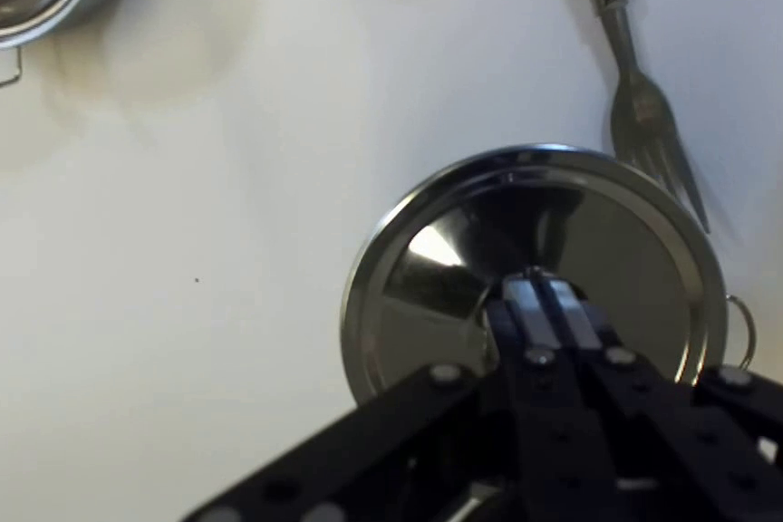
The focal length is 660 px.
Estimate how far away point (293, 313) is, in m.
0.288
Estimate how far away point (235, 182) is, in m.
0.271
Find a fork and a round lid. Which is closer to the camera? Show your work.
Fork: at (645, 138), depth ≈ 25.5 cm
Round lid: at (548, 207), depth ≈ 17.0 cm
Compare the depths: 17.0 < 25.5
Answer: round lid
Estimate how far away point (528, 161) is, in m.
0.166
